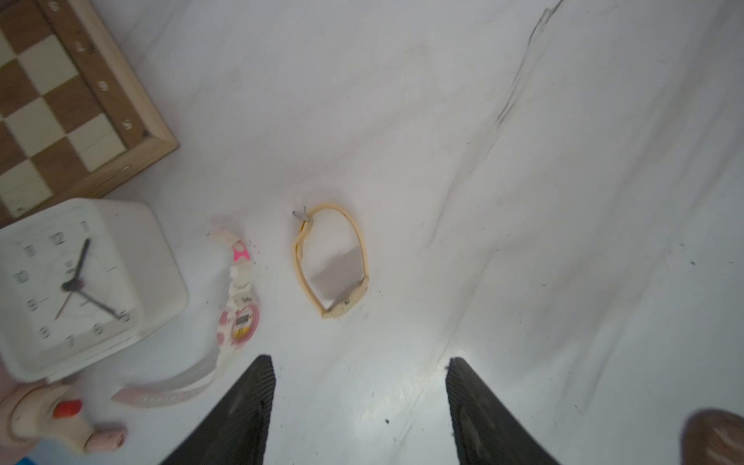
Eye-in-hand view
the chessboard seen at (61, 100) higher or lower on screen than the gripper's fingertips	higher
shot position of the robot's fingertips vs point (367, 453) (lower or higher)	higher
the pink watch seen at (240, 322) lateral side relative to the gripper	left
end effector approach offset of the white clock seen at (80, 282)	6.2cm
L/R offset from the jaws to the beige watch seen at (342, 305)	left 1.9cm
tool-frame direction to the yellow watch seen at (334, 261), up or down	down
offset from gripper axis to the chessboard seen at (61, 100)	left 18.8cm, up 8.1cm
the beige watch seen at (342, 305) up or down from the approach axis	down
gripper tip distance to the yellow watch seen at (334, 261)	10.9cm
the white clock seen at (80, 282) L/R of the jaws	left
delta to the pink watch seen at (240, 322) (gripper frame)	left 8.7cm, down 4.6cm, forward 6.9cm
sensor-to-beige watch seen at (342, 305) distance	19.1cm
